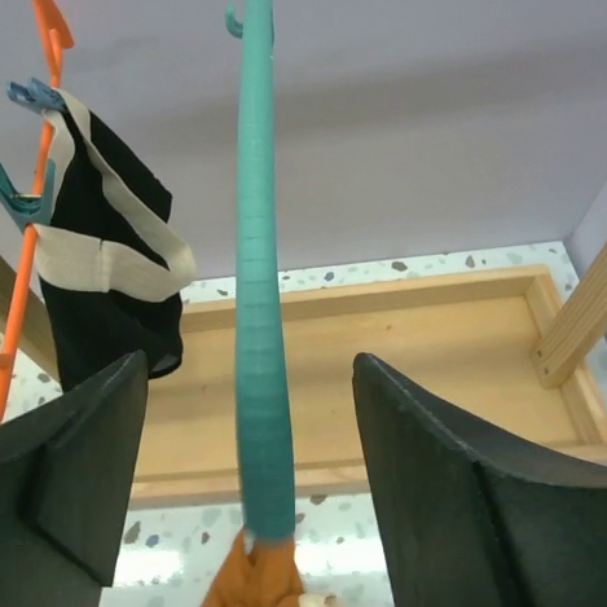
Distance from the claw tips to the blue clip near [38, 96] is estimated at 26 cm.
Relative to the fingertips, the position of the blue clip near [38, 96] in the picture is higher.
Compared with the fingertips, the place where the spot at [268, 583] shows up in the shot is lower.
